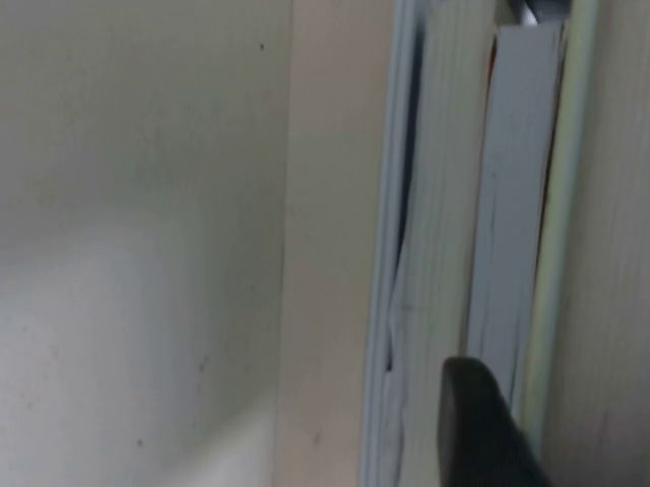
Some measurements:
<question>Work out how far pixel 304,258 is from the camera's viewpoint.
A) 7.2 inches
B) 15.5 inches
C) 33.7 inches</question>
<answer>A</answer>
<question>Estimate the distance from the camera to pixel 281,80.
A) 3.1 inches
B) 14.6 inches
C) 6.8 inches</question>
<answer>C</answer>
<question>Are the camera and pixel 285,110 less than 3 inches apart?
A) Yes
B) No</question>
<answer>B</answer>
